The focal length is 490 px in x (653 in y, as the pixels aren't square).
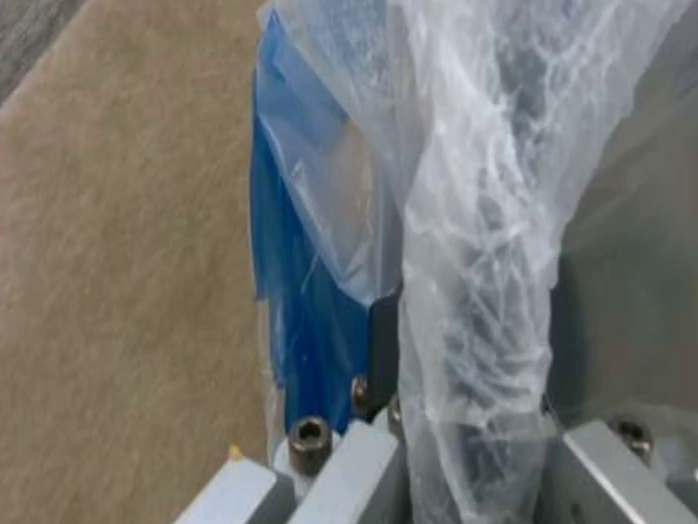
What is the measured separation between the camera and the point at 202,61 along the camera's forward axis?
0.447 meters

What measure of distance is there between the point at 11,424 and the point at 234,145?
225 millimetres

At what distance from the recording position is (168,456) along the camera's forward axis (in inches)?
13.82

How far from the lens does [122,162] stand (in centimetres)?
41.5

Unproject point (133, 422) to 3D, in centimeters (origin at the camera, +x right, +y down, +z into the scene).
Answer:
(-15.5, 8.7, 35.7)

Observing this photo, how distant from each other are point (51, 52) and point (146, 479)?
0.955 feet

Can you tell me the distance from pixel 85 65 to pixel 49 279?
0.485ft

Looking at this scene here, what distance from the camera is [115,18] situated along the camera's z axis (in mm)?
456

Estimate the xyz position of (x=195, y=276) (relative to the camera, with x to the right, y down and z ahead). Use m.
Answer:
(-0.120, 0.009, 0.390)

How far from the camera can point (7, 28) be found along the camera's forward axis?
45.2cm

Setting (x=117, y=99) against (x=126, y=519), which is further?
(x=117, y=99)

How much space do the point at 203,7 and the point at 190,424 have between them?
28.5 cm

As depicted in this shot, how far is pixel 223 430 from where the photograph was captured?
357 millimetres

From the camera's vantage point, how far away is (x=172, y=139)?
0.423m

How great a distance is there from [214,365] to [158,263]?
0.255 feet

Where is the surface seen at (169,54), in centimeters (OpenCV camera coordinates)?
(-15.9, -13.7, 44.8)

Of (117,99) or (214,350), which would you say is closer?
(214,350)

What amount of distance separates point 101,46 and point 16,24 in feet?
0.252

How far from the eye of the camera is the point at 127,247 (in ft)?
1.294

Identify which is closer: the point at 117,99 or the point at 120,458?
the point at 120,458

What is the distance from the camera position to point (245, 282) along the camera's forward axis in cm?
39.0
